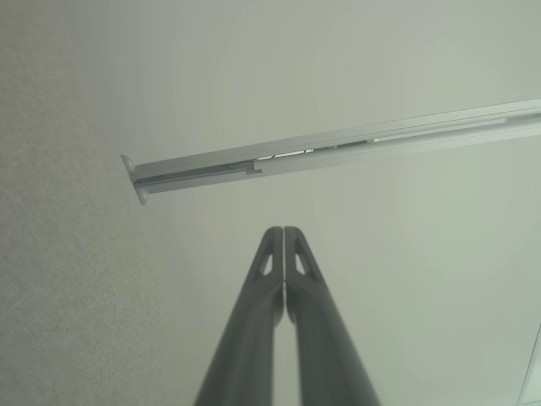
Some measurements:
What's the distance to the surface at (408, 305) from the camera position? (in centimetres) Round it. Use a full sentence. Answer: Looking through the camera, the surface at (408, 305) is about 88 cm away.
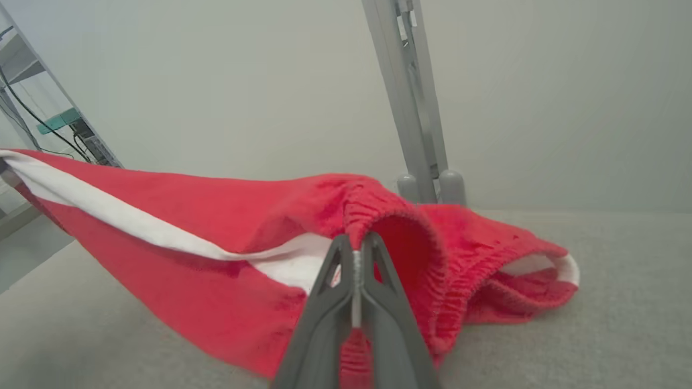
What's the distance to the surface at (324, 147) from the camera position? (in centimetres) Round it. Use a full sentence. Answer: Looking through the camera, the surface at (324, 147) is about 67 cm away.
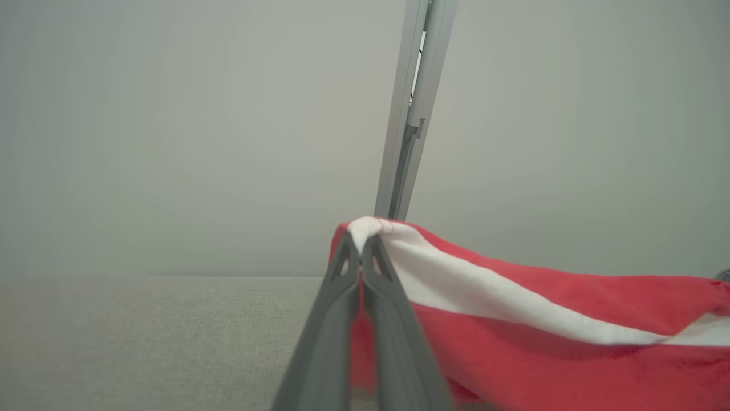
What's the distance to the surface at (121, 127) from the camera position? (in centimetres) Round it. Use a full sentence. Answer: Looking through the camera, the surface at (121, 127) is about 39 cm away.
